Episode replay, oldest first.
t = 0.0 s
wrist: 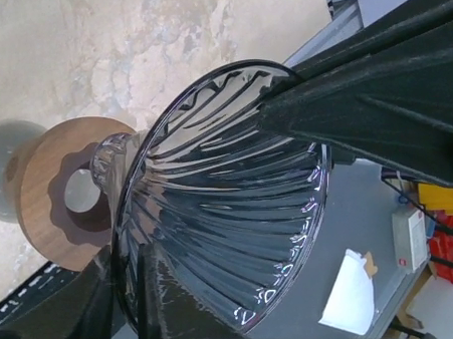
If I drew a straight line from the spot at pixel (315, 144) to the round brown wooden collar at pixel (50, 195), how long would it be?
0.153m
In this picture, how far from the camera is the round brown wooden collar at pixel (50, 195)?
0.243m
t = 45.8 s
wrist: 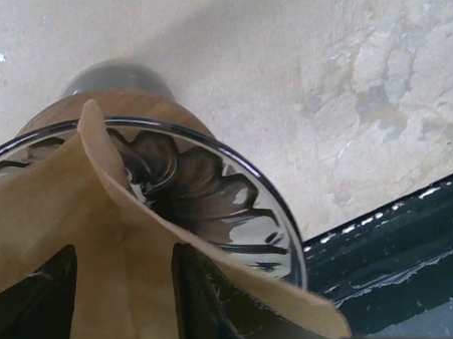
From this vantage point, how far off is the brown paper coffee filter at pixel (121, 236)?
0.139m
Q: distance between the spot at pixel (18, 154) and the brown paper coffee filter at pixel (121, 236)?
0.044m
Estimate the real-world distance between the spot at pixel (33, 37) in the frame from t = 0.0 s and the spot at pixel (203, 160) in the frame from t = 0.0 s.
0.271m
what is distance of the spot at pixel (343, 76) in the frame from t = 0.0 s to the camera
0.155m
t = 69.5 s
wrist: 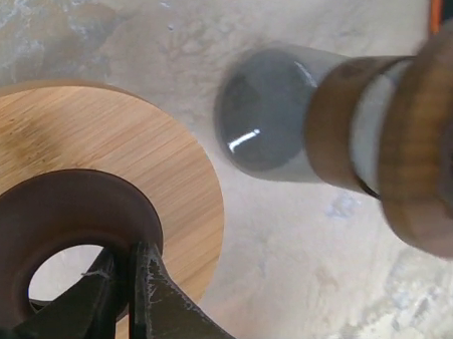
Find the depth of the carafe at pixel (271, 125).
0.307m
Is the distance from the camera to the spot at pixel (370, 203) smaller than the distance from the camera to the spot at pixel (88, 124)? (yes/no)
no
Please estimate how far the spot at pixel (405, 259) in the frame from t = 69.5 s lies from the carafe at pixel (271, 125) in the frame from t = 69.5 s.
0.208m
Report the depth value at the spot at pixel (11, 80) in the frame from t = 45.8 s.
0.270m
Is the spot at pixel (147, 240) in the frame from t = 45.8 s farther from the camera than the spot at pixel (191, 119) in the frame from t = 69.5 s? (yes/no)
no
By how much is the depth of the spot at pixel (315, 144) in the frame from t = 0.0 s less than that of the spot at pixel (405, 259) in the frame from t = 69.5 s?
0.230m
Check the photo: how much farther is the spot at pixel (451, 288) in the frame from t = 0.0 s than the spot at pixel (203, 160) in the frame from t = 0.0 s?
2.722m
